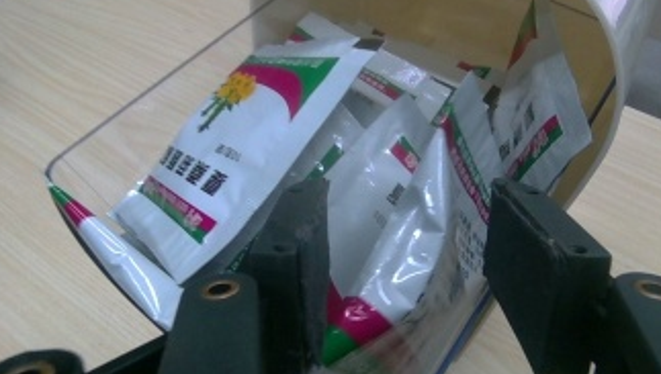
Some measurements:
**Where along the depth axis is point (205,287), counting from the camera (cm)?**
6.8cm

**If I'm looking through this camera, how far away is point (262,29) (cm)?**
17.0cm

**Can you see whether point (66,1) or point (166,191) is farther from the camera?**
Point (66,1)

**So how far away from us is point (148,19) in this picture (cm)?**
47.2cm

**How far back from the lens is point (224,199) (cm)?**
11.9cm

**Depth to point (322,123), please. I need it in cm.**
11.6cm

